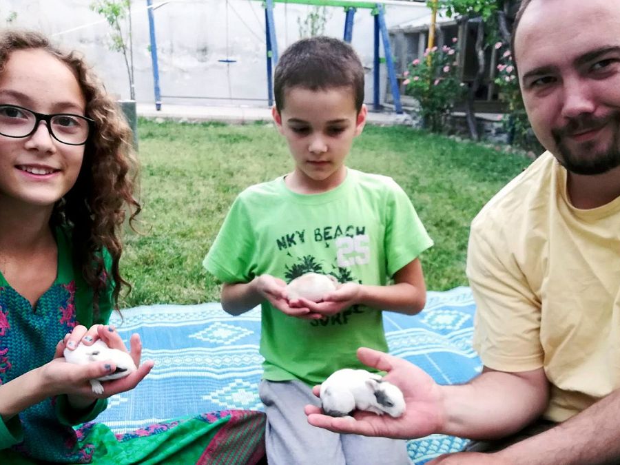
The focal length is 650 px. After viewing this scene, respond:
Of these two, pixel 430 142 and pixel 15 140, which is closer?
pixel 15 140

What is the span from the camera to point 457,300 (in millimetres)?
3718

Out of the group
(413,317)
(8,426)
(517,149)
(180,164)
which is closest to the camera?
(8,426)

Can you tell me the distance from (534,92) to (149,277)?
113 inches

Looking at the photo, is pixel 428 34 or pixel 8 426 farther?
pixel 428 34

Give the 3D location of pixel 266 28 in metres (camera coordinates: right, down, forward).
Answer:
(-0.64, -3.00, 9.62)

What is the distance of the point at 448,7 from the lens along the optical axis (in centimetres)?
885

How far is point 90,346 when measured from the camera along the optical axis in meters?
1.55

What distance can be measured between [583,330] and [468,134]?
27.1 feet

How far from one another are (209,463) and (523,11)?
1.55 metres

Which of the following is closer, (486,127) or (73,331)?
(73,331)

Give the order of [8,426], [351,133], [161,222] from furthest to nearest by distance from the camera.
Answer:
1. [161,222]
2. [351,133]
3. [8,426]

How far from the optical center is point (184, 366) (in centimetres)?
296

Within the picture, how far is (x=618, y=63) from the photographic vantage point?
59.6 inches

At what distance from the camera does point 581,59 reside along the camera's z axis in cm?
153

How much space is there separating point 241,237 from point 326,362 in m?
0.50

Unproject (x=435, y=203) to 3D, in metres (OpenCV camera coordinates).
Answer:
(1.10, -0.25, 5.71)

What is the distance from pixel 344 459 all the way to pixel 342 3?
8894mm

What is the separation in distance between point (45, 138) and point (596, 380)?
1.50 meters

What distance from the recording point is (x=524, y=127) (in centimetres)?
787

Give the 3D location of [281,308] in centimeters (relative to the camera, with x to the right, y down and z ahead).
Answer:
(-8, 23, 192)

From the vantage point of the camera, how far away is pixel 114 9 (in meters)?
8.33

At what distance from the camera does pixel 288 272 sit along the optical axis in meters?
2.13
